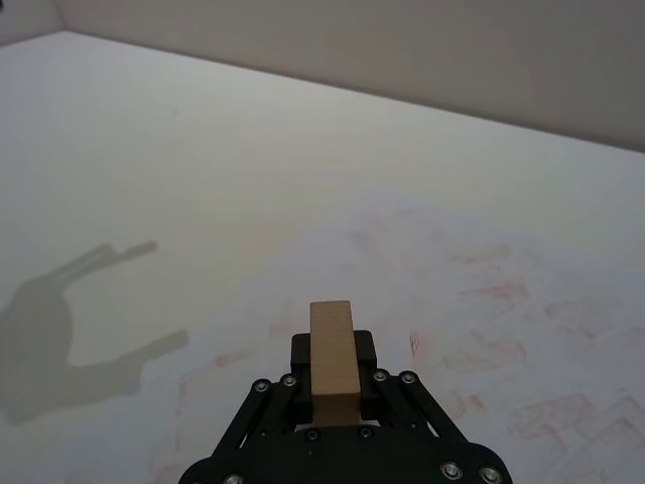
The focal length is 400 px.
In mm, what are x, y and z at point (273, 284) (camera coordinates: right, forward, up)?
(-28, 229, -24)

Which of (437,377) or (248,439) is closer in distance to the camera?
(248,439)

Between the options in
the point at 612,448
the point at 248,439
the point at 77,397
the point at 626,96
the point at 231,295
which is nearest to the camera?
the point at 248,439

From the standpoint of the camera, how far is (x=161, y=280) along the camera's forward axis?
0.237 m

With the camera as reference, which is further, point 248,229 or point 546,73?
point 546,73

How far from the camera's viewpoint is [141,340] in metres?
0.209

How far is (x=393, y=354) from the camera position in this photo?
0.633ft

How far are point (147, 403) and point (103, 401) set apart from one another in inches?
0.86

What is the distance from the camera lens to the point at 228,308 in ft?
0.721

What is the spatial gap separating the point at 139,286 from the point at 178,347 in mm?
54

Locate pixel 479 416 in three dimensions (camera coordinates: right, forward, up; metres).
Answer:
(0.068, 0.169, -0.075)

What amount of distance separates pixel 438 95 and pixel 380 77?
2.51 inches

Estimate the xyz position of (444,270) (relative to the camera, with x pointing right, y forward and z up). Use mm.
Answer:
(71, 227, -16)

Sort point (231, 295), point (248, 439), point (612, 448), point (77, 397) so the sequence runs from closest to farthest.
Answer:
point (248, 439) → point (612, 448) → point (77, 397) → point (231, 295)

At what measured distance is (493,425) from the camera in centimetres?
16.6

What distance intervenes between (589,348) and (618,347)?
0.013 metres

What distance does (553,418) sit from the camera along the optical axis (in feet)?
0.545

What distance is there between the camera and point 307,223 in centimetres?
26.4

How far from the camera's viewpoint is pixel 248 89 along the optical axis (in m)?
0.423

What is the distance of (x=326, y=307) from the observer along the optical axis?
169mm

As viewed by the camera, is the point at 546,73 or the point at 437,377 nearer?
the point at 437,377

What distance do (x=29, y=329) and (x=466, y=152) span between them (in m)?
0.315

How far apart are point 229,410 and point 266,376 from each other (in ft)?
0.073
